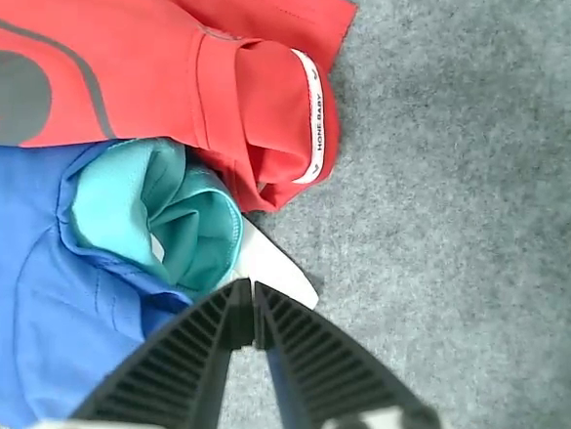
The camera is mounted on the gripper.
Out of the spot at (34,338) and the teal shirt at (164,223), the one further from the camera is the teal shirt at (164,223).
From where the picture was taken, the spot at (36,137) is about 16.4 cm away.
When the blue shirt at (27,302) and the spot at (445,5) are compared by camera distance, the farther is the spot at (445,5).
